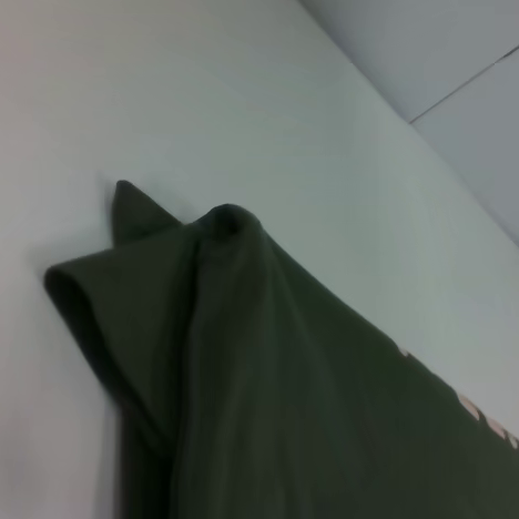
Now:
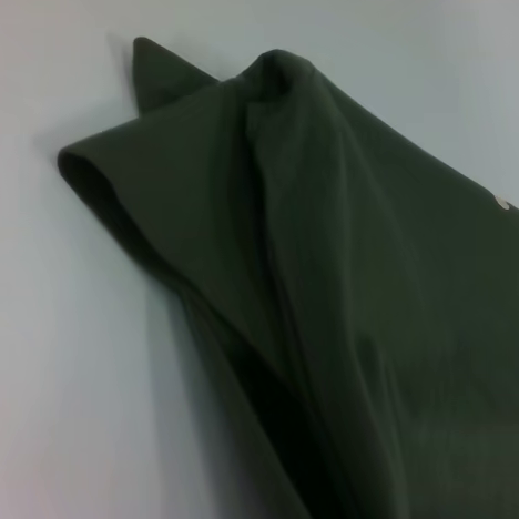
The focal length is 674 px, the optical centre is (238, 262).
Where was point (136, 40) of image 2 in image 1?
[119, 182]
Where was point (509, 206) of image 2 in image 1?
[408, 354]
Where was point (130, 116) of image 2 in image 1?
[107, 246]
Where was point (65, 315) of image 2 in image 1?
[33, 412]
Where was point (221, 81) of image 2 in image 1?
[182, 224]
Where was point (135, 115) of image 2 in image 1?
[111, 245]
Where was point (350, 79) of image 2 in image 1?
[288, 231]
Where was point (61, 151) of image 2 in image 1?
[49, 268]
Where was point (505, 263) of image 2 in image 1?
[402, 409]
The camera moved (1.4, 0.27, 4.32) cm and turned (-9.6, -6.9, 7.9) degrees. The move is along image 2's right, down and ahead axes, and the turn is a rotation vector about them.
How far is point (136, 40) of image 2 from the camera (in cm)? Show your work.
Match in image 1: (119, 182)
Lens distortion: small
Without the rotation = (119, 182) rotated by (9.6, 6.9, -7.9) degrees = (181, 78)
Parallax in x = 181 - 136 = 45 px
Pixels from centre = 181 - 238 = -57 px
Depth = (focal length * move right - pixels from centre * move ahead) / parallax = (674 * 1.4 - (-57) * 4.32) / 45 = (943.6 - (-246.24)) / 45 = 1189.84 / 45 = 26.4 cm
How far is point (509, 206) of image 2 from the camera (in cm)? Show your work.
Match in image 1: (408, 354)
Lens distortion: small
Without the rotation = (408, 354) rotated by (9.6, 6.9, -7.9) degrees = (500, 211)
Parallax in x = 500 - 509 = -9 px, too small to triangulate
Depth by eye: about 42.3 cm
